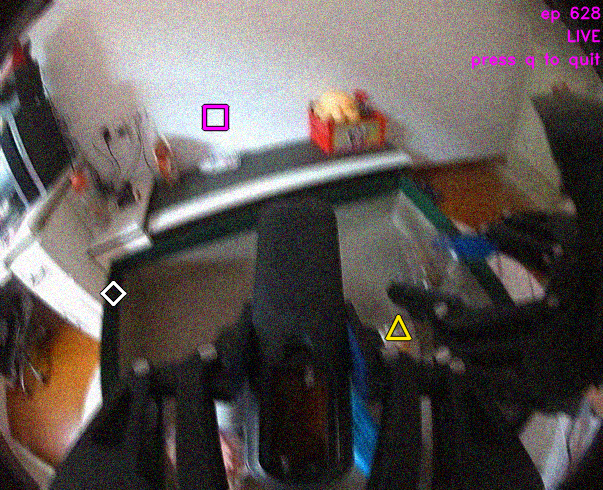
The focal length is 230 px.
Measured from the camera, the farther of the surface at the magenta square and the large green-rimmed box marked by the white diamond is the surface at the magenta square.
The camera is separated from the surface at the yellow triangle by 13.6 cm.
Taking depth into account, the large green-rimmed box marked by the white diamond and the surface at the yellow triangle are 21.6 cm apart.
